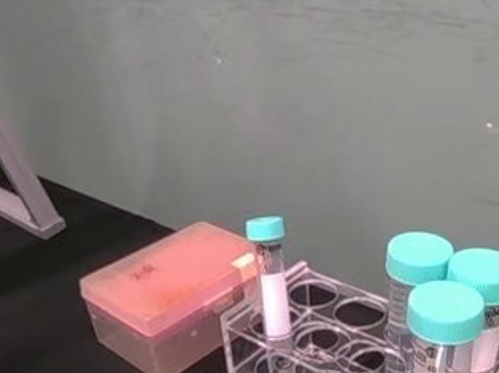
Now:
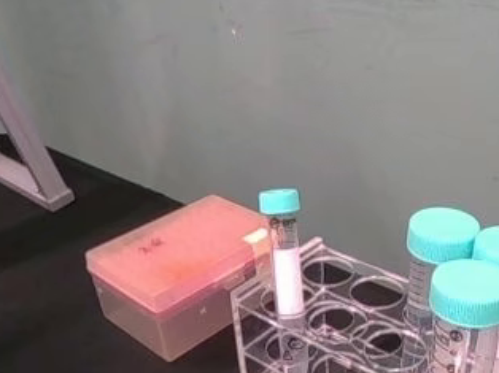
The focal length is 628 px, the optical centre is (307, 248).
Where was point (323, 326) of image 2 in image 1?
[309, 346]
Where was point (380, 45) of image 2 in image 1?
[361, 73]
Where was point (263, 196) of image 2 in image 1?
[249, 224]
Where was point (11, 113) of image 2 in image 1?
[4, 144]
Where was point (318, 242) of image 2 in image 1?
[303, 265]
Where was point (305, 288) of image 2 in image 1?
[292, 310]
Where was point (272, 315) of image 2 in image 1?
[260, 336]
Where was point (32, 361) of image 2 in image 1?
out of view
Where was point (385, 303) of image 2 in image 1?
[368, 323]
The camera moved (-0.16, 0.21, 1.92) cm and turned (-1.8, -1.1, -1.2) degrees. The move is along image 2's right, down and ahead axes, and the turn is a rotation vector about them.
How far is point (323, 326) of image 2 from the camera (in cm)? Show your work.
Same point in image 1: (309, 346)
Lens distortion: small
With the camera's turn undone = (309, 346) rotated by (1.8, 1.1, 1.2) degrees = (319, 326)
Disparity in x = 319 - 323 = -4 px, too small to triangulate
Depth ~ 43.0 cm
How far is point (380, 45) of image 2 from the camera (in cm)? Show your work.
Same point in image 1: (361, 73)
Lens distortion: small
With the camera's turn undone = (361, 73) rotated by (1.8, 1.1, 1.2) degrees = (378, 53)
Disparity in y = 53 - 45 = 8 px, too small to triangulate
Depth ~ 70.8 cm
